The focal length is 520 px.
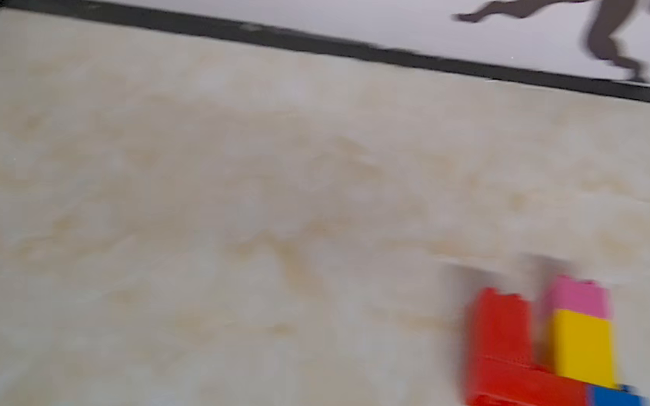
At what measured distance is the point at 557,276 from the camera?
366 mm

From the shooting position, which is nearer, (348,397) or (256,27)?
(348,397)

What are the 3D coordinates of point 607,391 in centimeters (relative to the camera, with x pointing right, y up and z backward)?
(16.0, -9.8, -30.2)

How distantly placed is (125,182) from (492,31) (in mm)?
341

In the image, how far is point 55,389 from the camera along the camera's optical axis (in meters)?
0.32

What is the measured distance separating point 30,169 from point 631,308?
44.1 centimetres

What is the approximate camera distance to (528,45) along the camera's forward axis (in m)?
0.47

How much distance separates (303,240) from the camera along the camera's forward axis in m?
0.37

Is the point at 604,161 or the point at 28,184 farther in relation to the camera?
the point at 604,161

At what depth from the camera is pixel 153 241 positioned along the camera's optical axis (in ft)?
1.20

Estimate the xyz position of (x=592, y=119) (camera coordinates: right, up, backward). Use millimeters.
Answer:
(230, 69, -437)

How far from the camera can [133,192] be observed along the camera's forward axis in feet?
1.26

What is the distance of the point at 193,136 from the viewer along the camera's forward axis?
410mm

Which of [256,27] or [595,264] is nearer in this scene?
[595,264]

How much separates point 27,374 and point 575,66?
0.50 metres

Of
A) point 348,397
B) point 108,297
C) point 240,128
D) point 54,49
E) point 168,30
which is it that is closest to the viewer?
point 348,397

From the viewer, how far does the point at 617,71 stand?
0.48m

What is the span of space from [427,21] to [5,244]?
1.237 ft

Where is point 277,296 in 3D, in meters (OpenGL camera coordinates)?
(-0.031, -0.056, -0.352)

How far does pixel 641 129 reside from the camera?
435 millimetres

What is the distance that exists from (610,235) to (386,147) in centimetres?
17.7

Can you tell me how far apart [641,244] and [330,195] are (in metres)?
0.23

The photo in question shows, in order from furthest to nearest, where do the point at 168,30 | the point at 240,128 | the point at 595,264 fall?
the point at 168,30 > the point at 240,128 > the point at 595,264
